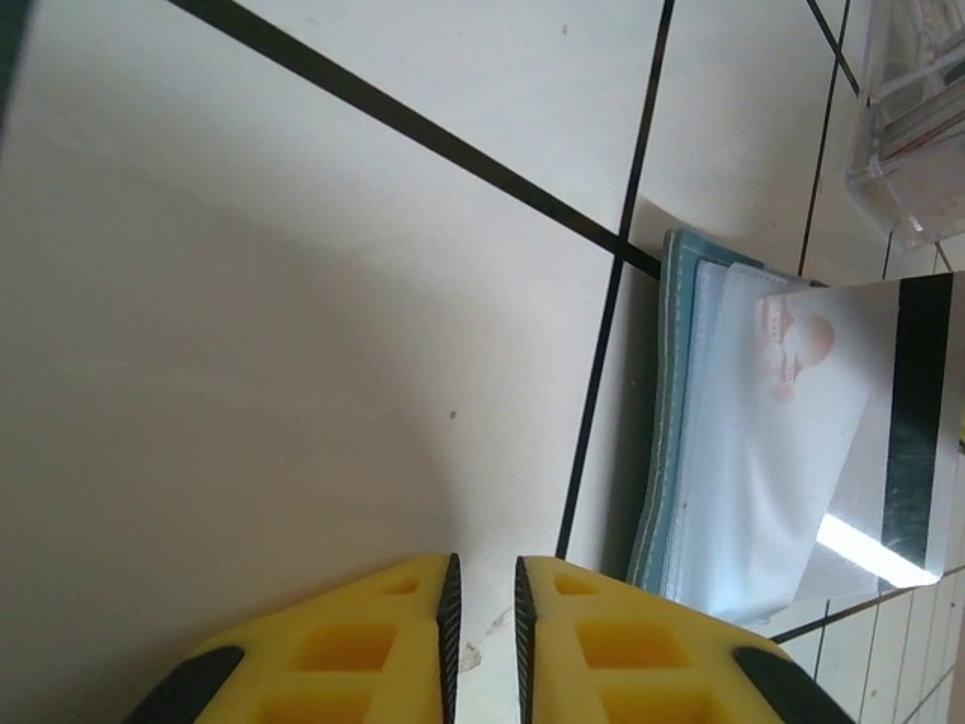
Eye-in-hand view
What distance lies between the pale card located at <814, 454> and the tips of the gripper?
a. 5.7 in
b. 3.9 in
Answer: b
